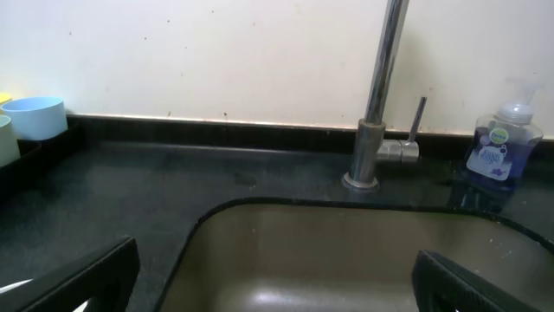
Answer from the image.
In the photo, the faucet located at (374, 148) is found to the right of the gripper.
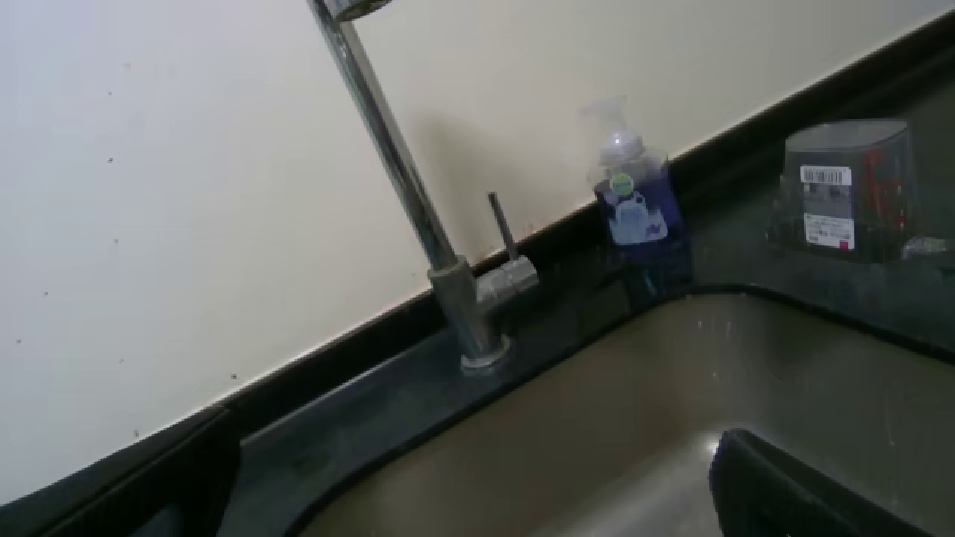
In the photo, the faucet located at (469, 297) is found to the left of the gripper.
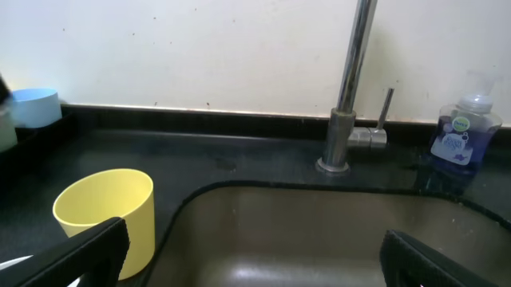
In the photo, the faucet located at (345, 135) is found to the right of the gripper.
